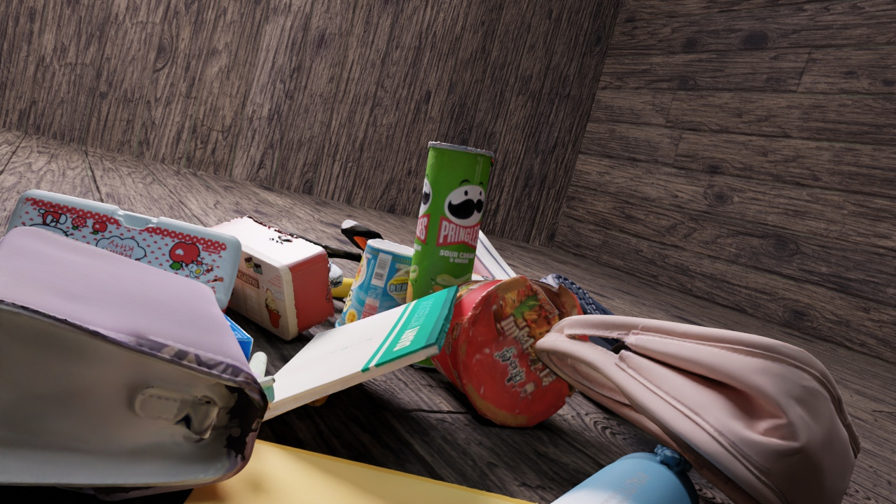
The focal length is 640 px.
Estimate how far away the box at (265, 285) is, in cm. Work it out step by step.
Edge pixels: (273, 227), (273, 334)
Actual span across the view ≈ 11.6 cm
Apparent span = 334 - 227 = 107 px
Distance = focal length × actual span / apparent span = 640 × 11.6 / 107 = 69.4 cm
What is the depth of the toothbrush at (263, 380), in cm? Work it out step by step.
Edge pixels: (254, 352), (274, 400)
Actual span across the view ≈ 3.8 cm
Apparent span = √((274 - 254)² + (400 - 352)²) = 52 px
Distance = focal length × actual span / apparent span = 640 × 3.8 / 52 = 46.8 cm
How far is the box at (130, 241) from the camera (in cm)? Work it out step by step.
Edge pixels: (19, 197), (236, 277)
Actual span across the view ≈ 22.5 cm
Apparent span = √((236 - 19)² + (277 - 197)²) = 231 px
Distance = focal length × actual span / apparent span = 640 × 22.5 / 231 = 62.3 cm
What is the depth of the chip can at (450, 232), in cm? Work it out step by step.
Edge pixels: (446, 143), (421, 298)
Actual span across the view ≈ 16.9 cm
Apparent span = √((446 - 421)² + (298 - 143)²) = 157 px
Distance = focal length × actual span / apparent span = 640 × 16.9 / 157 = 68.9 cm
